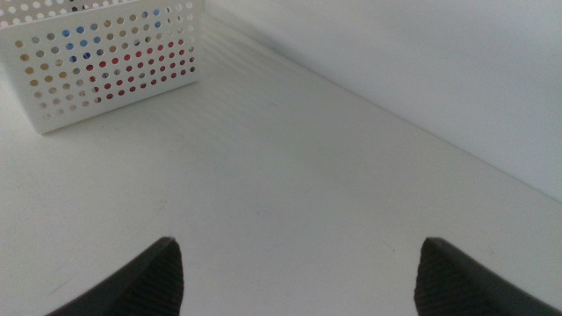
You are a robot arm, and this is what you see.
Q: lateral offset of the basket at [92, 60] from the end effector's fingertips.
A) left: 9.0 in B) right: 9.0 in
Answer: A
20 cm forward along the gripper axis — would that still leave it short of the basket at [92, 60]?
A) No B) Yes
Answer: B
